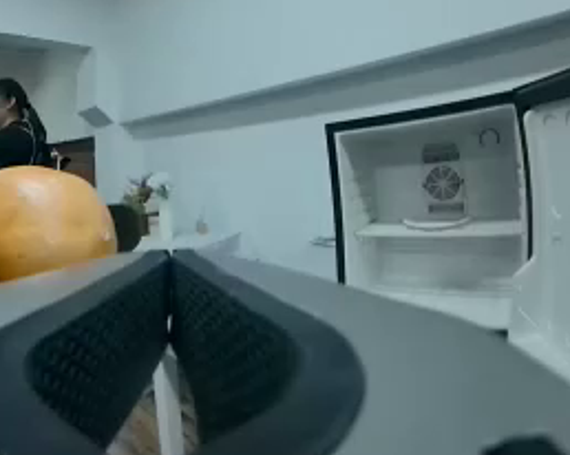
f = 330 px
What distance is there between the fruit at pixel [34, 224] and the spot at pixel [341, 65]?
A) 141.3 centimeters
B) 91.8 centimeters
A

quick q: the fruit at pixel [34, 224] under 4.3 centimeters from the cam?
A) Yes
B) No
B

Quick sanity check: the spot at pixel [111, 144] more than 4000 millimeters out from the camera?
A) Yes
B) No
B

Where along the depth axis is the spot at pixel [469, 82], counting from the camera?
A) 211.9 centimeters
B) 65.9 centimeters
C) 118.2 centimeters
C

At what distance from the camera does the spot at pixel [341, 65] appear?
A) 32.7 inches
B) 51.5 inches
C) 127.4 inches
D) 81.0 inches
B

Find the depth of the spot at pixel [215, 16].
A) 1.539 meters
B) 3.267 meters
A

